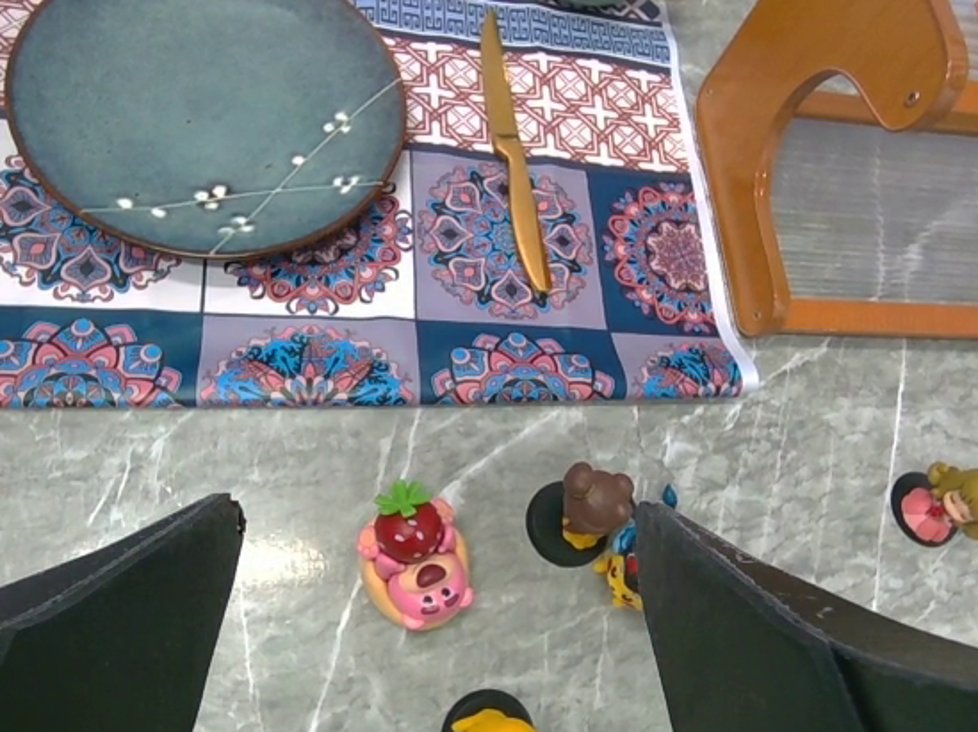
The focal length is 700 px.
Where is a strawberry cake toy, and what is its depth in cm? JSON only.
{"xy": [414, 551], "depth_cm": 31.2}
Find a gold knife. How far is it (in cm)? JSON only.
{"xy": [496, 88], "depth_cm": 45.5}
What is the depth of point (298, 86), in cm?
41.7
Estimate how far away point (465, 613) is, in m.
0.356
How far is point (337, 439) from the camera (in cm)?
36.9
